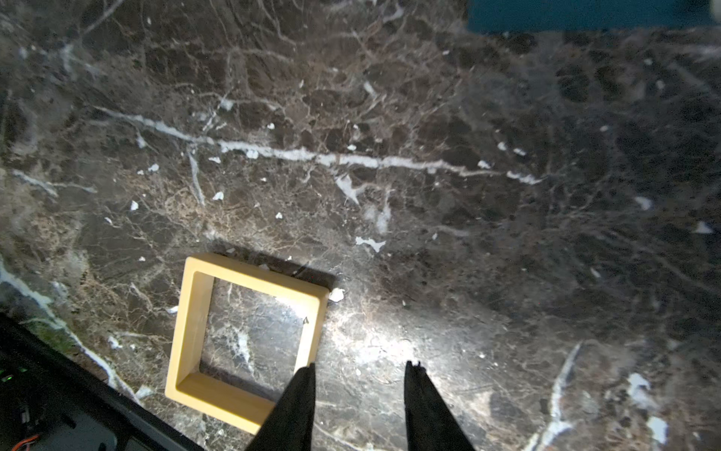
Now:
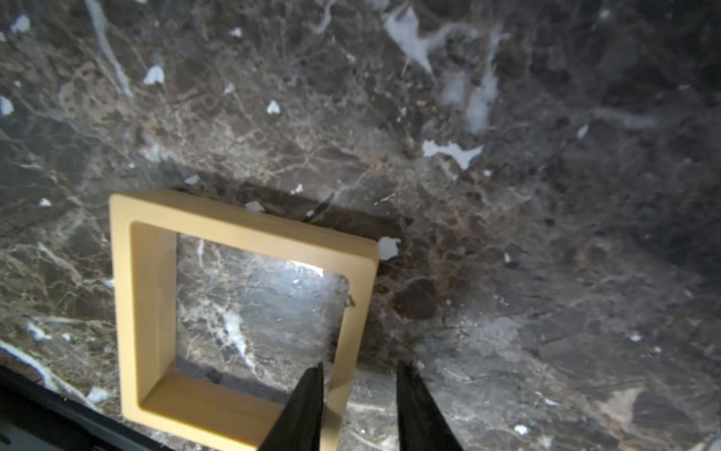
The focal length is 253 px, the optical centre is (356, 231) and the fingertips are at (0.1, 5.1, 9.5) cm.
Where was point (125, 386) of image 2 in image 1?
[170, 375]
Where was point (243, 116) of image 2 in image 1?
[263, 219]
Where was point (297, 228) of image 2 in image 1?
[288, 280]
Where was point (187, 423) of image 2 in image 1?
[207, 404]
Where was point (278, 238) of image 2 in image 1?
[276, 286]
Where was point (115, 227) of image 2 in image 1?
[185, 274]
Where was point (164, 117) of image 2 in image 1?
[220, 216]
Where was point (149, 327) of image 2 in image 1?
[191, 338]
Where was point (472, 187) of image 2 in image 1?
[381, 262]
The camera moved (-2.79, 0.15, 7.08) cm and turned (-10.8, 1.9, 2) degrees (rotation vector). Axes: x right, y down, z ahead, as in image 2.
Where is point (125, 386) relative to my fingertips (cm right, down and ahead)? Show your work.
Same point in image 1: (170, 375)
Lens distortion: small, but non-square pixels can throw off triangulation
Depth by eye ≈ 10.1 cm
Right of the camera ≈ -9.3 cm
Down from the camera ≈ 5.8 cm
Offset = (right, down, depth) - fingertips = (-9.3, 5.8, 10.1) - (0.1, 5.1, 9.5) = (-9.4, 0.7, 0.6) cm
Between the fingers? no
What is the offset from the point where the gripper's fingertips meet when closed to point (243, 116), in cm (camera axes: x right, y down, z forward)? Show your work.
Same point in image 1: (263, 219)
Lens distortion: small, but non-square pixels can throw off triangulation
Depth by eye ≈ 8.9 cm
Right of the camera ≈ -4.0 cm
Down from the camera ≈ -3.8 cm
Offset = (right, down, depth) - fingertips = (-4.0, -3.8, 8.9) - (0.1, 5.1, 9.5) = (-4.1, -8.9, -0.6) cm
Between the fingers? no
